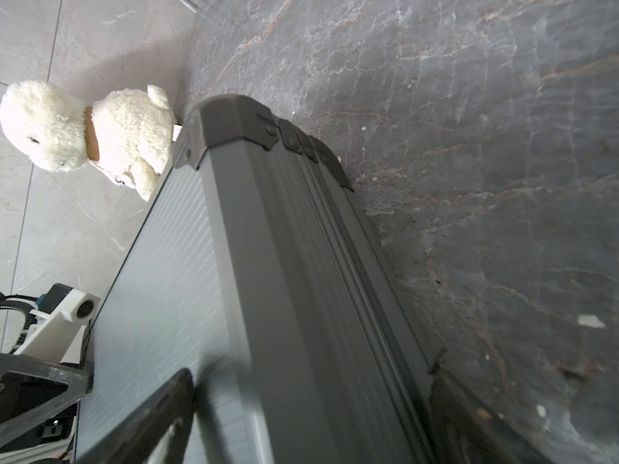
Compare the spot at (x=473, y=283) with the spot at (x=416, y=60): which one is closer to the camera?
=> Pretty sure it's the spot at (x=473, y=283).
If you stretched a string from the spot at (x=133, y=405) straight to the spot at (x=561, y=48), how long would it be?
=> 0.276 m
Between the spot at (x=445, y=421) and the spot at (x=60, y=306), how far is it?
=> ~0.379 m
